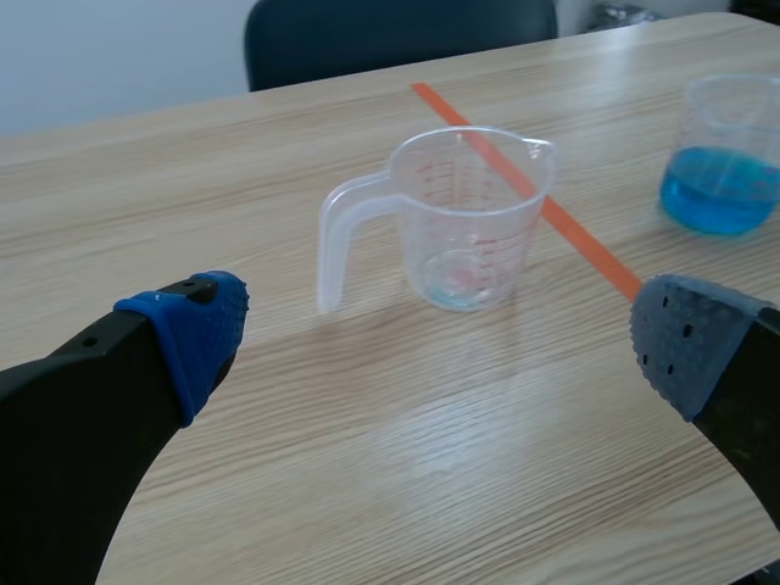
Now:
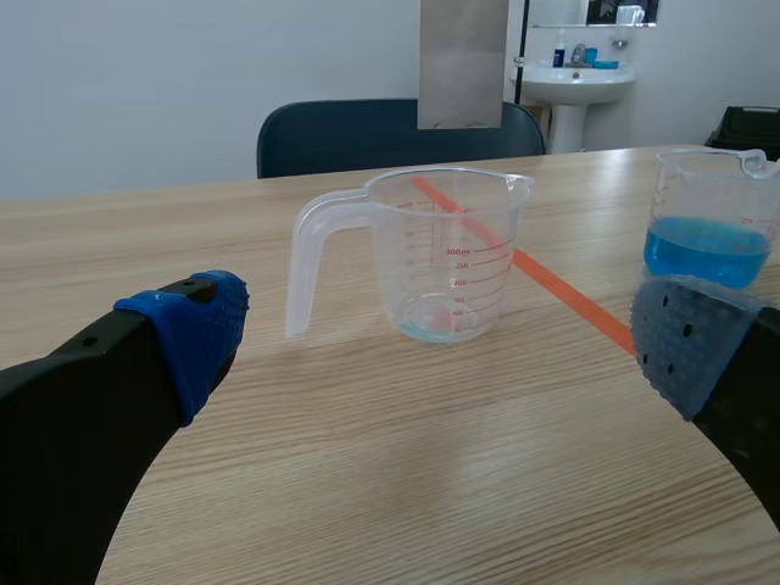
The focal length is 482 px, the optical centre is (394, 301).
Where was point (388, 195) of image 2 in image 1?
[408, 167]
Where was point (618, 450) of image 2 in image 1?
[625, 419]
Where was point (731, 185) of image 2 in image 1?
[761, 132]
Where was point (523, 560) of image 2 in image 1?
[545, 527]
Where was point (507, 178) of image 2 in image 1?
[531, 145]
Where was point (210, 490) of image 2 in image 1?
[281, 477]
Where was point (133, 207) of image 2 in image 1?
[129, 143]
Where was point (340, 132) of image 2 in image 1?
[333, 25]
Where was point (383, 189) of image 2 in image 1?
[403, 162]
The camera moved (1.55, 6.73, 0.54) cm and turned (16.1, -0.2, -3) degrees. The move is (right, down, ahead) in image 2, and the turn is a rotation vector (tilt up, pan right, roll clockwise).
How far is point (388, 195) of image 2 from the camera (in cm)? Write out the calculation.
In image 1: (408, 167)
Lens distortion: small
With the camera's turn undone = (408, 167) rotated by (-16.1, 0.2, 3) degrees = (412, 307)
Shift in y = 307 - 195 = 112 px
Pixels from centre = 307 - 301 = 6 px
Depth = (focal length * move down - pixels from centre * move ahead) / shift = (482 * 6.73 - 6 * 0.54) / 112 = (3243.86 - 3.24) / 112 = 3240.62 / 112 = 28.9 cm
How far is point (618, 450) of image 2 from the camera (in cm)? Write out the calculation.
In image 1: (625, 419)
Lens distortion: small
With the camera's turn undone = (625, 419) rotated by (-16.1, 0.2, 3) degrees = (645, 592)
Shift in y = 592 - 450 = 142 px
Pixels from centre = 592 - 301 = 291 px
Depth = (focal length * move down - pixels from centre * move ahead) / shift = (482 * 6.73 - 291 * 0.54) / 142 = (3243.86 - 157.14) / 142 = 3086.72 / 142 = 21.7 cm
